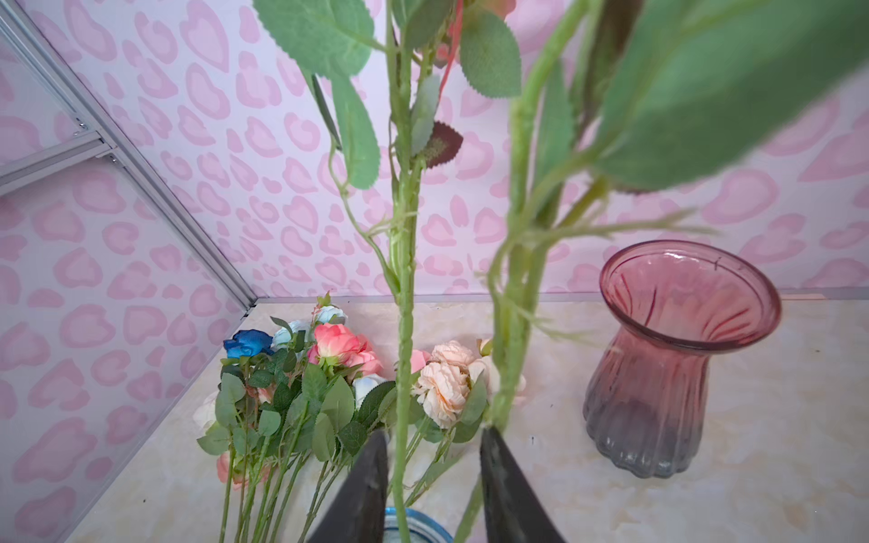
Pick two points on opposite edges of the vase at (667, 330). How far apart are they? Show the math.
True size ≈ 22.2 cm
Edges: (596, 445), (719, 249)
Size in the image = √((719 - 596)² + (445 - 249)²) = 231 px
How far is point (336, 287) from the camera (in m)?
0.688
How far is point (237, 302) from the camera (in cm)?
77.8
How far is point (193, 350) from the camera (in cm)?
68.4
